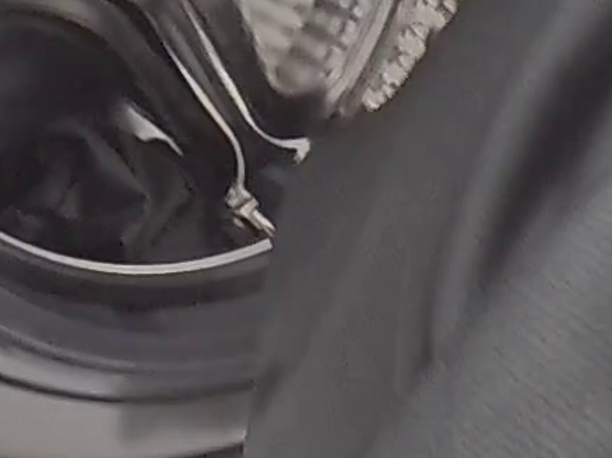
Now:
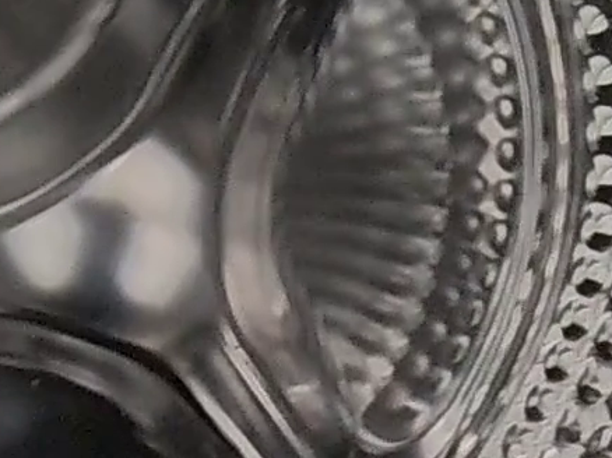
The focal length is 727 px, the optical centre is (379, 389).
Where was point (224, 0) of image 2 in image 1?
out of view
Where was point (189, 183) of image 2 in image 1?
out of view
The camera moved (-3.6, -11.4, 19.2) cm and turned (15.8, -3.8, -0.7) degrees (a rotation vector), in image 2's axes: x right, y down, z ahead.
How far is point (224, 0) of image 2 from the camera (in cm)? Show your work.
Match in image 1: out of view, so can't triangulate
Depth ≈ 28.1 cm
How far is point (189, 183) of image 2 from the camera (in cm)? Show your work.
Match in image 1: out of view, so can't triangulate
Depth ≈ 29.7 cm
